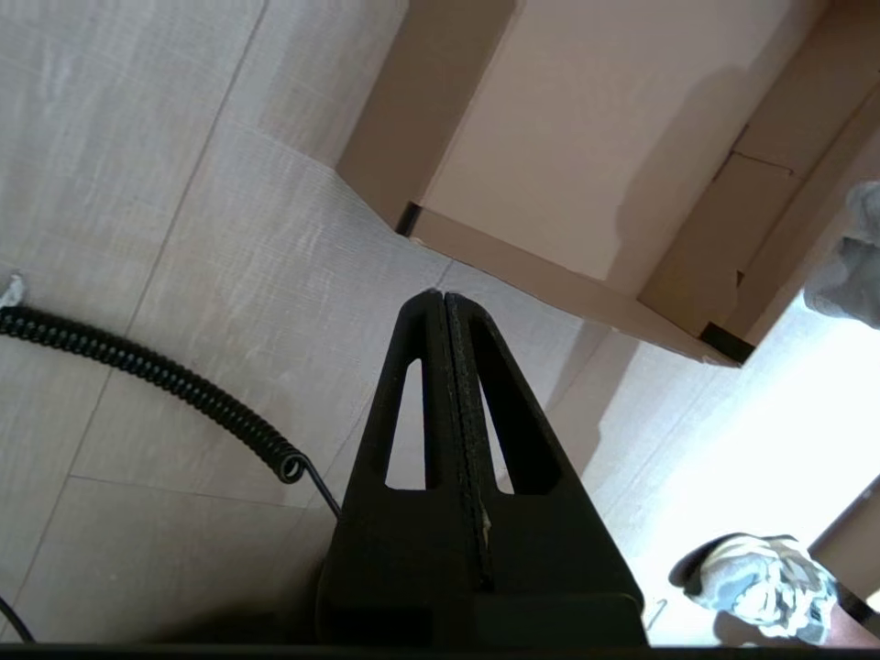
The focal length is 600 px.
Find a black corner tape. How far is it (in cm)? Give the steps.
Pixel: (718, 337)
Edges: (704, 329), (749, 356)
Size in the image = √((749 − 704)² + (356 − 329)²) = 52 px
Physical size ≈ 3.9 cm
Depth = focal length × physical size / size in the image = 600 × 3.9 / 52 = 45.0 cm
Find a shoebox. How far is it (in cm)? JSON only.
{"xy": [616, 148], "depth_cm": 45.4}
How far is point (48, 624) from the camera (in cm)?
49.5
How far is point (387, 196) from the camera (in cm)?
32.2
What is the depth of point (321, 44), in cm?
35.6
